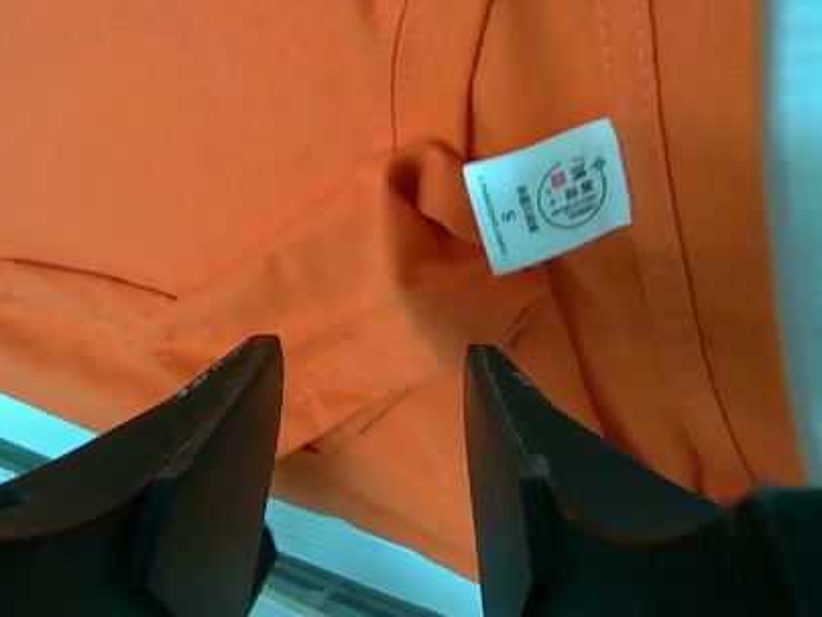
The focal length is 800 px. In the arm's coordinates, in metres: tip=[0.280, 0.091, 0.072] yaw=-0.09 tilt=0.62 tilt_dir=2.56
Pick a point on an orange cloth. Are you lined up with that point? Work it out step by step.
Orange cloth: at (141, 55)
Where the gripper would land if lowered straight down: (486, 245)
Gap right in the picture ≈ -0.122 m
Gap up in the picture ≈ 0.016 m
Picture right, in the arm's axes = (cos(yaw), sin(yaw)) = (cos(-0.09), sin(-0.09)) = (0.996, -0.090)
Picture up, in the arm's axes = (-sin(yaw), cos(yaw)) = (0.090, 0.996)
Move = gap right · picture right + gap up · picture up = -0.122 · (0.996, -0.090) + 0.016 · (0.090, 0.996) = (-0.120, 0.027) m
Goal = tip + move = (0.280, 0.091) + (-0.120, 0.027) = (0.160, 0.118) m
Distance to move = √((-0.120)² + 0.027²) = 0.123 m
Lined up (within 0.02 m)? 0.123 ≥ 0.02, so no
